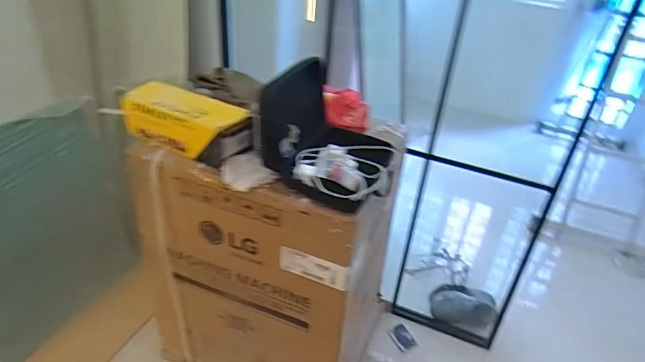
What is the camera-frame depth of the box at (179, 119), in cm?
119.1
